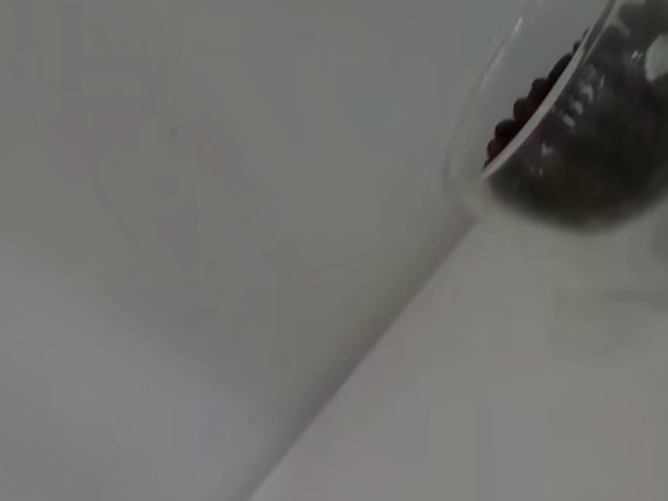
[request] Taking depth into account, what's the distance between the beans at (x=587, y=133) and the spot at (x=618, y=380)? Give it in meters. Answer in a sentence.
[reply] The beans at (x=587, y=133) and the spot at (x=618, y=380) are 0.082 meters apart.
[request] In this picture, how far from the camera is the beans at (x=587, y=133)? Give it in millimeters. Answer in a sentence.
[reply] The camera sees the beans at (x=587, y=133) at a depth of 293 millimeters.
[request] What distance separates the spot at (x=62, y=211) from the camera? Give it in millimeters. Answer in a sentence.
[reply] In this image, the depth of the spot at (x=62, y=211) is roughly 589 millimeters.
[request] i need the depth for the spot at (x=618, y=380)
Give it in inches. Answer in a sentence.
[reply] Looking through the camera, the spot at (x=618, y=380) is about 13.1 inches away.
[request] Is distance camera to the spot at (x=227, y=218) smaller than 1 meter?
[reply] yes
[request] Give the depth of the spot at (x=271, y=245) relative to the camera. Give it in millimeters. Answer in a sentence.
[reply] In camera coordinates, the spot at (x=271, y=245) has a depth of 588 millimeters.
